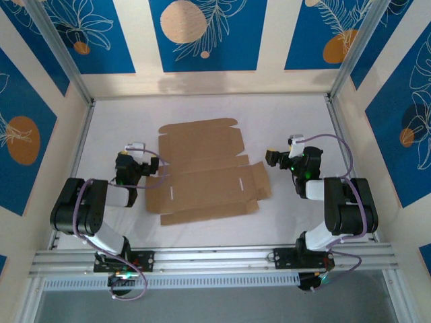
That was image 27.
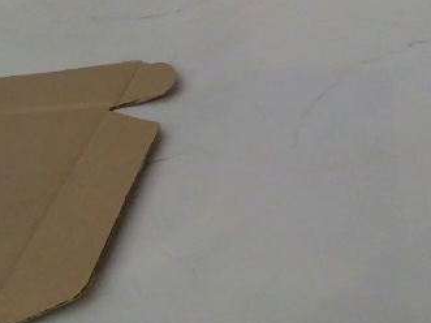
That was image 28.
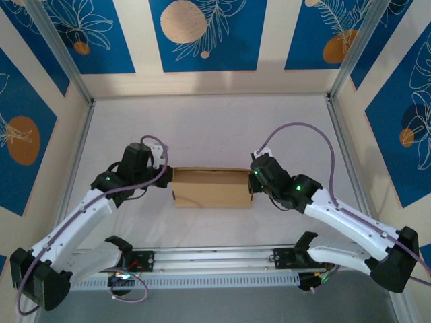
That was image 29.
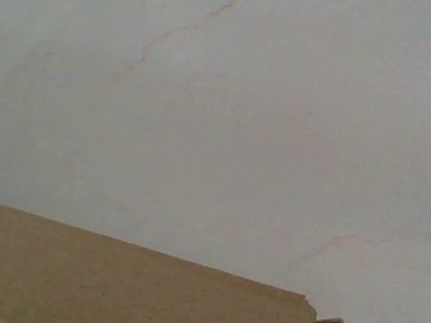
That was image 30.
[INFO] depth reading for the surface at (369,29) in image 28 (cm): 31
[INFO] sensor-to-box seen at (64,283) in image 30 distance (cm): 9
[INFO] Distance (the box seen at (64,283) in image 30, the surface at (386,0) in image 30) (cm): 28
